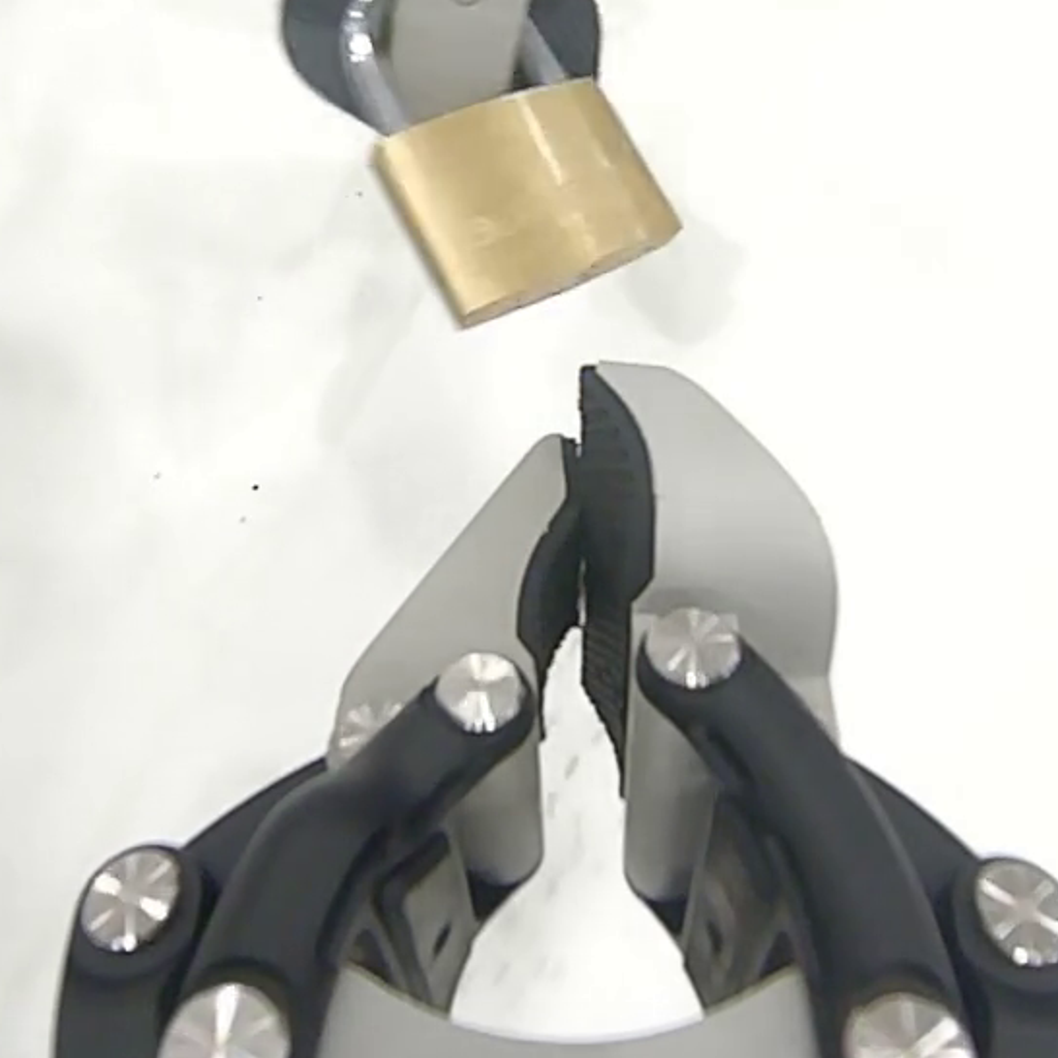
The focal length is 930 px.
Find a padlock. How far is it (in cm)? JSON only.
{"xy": [524, 194], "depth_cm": 15.4}
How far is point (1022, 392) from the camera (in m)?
0.382
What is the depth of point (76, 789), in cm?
29.7
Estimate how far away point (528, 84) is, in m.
0.165
